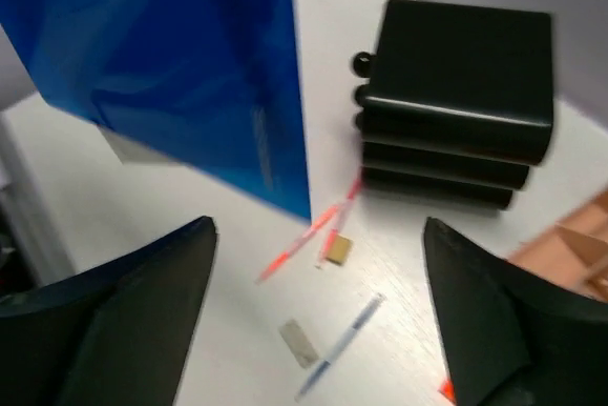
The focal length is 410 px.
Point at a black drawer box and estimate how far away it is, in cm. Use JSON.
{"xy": [457, 101], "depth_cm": 41.2}
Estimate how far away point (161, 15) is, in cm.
18.5
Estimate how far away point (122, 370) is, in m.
0.08
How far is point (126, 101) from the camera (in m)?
0.24
